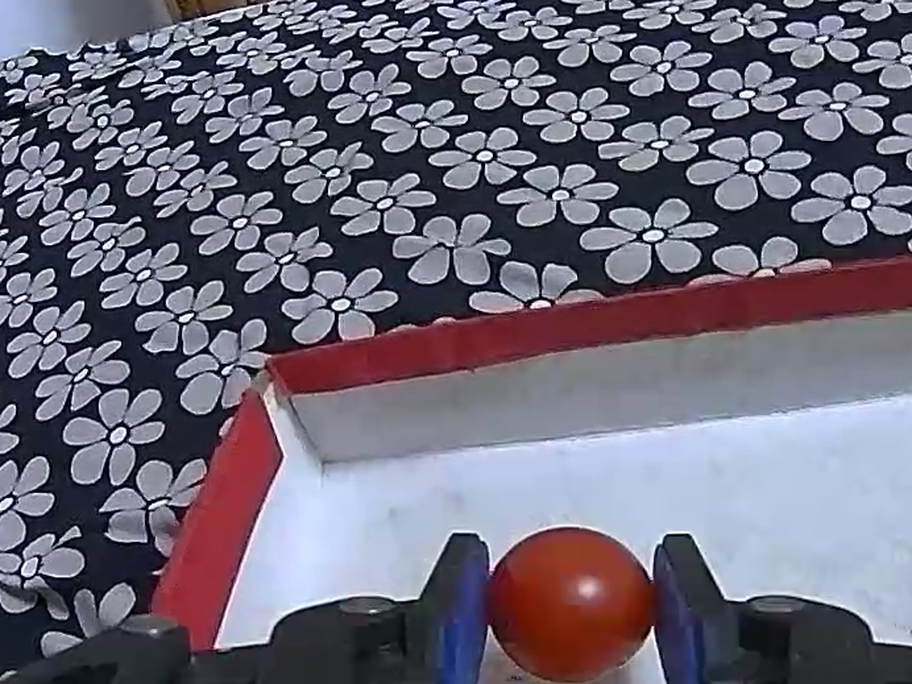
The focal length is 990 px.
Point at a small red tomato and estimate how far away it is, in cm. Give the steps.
Pixel: (568, 601)
Endpoints: (512, 546), (625, 659)
Span in the image = √((625 - 512)² + (659 - 546)²) = 160 px
Actual span ≈ 2.3 cm
Depth = focal length × actual span / span in the image = 990 × 2.3 / 160 = 14.2 cm
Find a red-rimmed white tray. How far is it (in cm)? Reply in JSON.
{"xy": [846, 435], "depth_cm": 20.9}
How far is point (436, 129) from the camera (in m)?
0.367
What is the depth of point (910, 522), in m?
0.190
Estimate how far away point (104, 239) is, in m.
0.362
